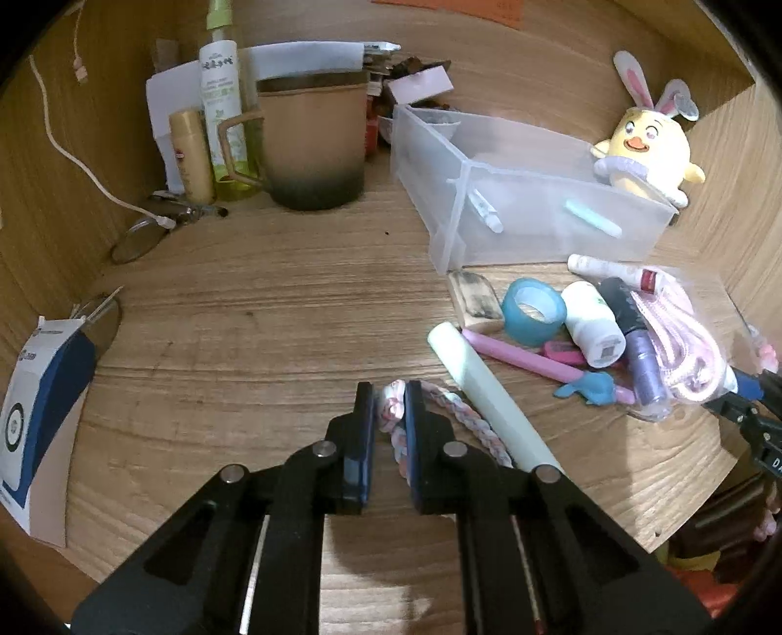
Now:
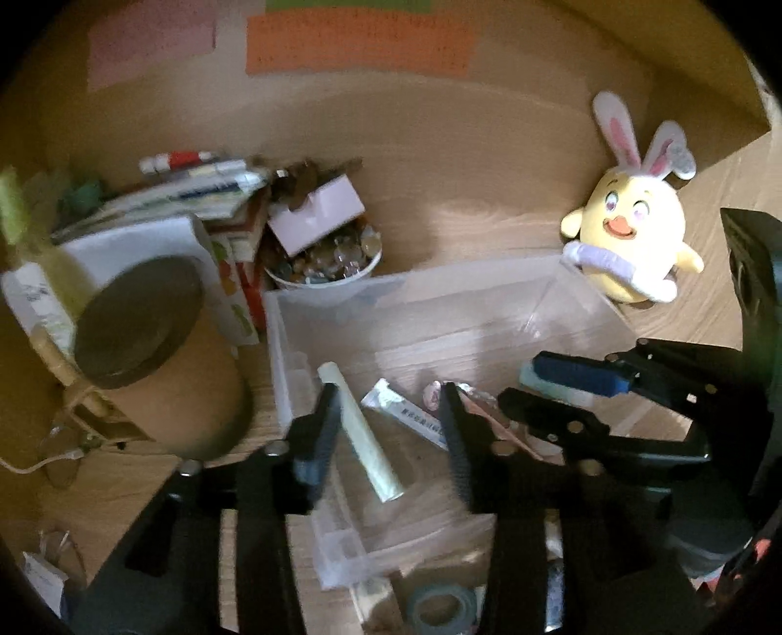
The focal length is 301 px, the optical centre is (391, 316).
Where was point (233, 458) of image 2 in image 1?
[343, 213]
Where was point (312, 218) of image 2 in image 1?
[418, 85]
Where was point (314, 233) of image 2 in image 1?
[418, 95]
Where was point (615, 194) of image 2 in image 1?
[632, 122]
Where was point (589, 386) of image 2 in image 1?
moved
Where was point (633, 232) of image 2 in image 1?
[646, 147]
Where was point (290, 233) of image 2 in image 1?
[401, 92]
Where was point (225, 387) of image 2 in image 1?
[361, 143]
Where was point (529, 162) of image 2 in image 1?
[565, 93]
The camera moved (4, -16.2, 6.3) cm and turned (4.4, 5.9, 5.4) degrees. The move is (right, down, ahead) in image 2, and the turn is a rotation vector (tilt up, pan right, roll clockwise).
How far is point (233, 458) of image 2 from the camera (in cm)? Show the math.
Same point in image 1: (343, 213)
Lens distortion: too large to triangulate
Estimated depth ~ 17.3 cm
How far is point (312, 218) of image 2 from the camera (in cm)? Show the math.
Same point in image 1: (418, 85)
Lens distortion: too large to triangulate
Estimated depth ~ 21.8 cm
